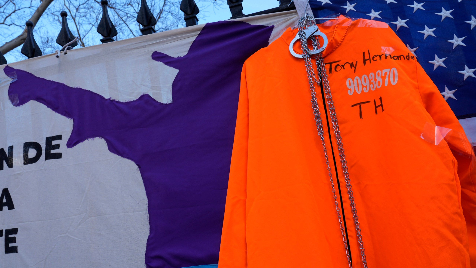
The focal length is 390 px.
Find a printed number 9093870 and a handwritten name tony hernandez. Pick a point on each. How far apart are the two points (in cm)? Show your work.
Printed number 9093870: at (371, 81), depth ≈ 77.7 cm
Handwritten name tony hernandez: at (366, 61), depth ≈ 79.1 cm
Gap in the image plane ≈ 4.3 cm
Depth gap = 79.1 - 77.7 = 1.4 cm
Total distance = sqrt(gap in the image plane^2 + depth gap^2) = sqrt(4.3^2 + 1.4^2) = 4.5 cm
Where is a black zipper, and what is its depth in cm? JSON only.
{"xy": [336, 173], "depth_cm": 76.7}
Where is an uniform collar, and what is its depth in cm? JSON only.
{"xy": [327, 29], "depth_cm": 83.9}
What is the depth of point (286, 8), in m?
0.985
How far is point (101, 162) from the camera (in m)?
1.038
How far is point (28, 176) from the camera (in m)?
1.084
